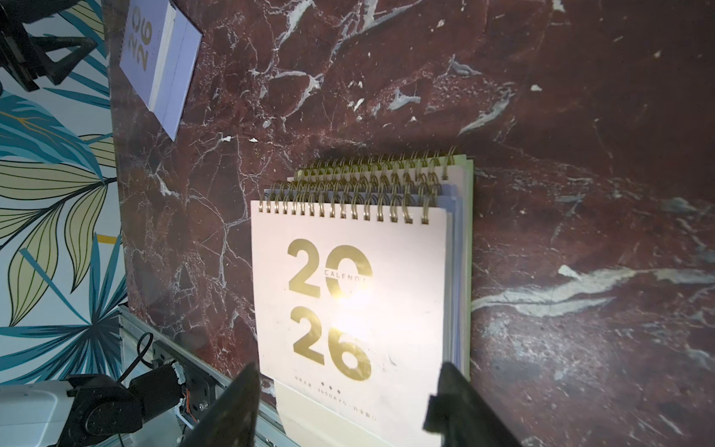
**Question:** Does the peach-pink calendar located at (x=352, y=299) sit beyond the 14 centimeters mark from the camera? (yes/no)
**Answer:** Yes

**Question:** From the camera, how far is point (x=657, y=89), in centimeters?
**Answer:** 14.2 centimeters

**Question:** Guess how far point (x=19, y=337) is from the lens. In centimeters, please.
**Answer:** 51.7 centimeters

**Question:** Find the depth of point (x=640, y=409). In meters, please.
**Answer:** 0.160 meters

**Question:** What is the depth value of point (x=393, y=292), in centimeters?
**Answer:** 15.9 centimeters

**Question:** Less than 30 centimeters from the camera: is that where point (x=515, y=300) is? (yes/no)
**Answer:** Yes

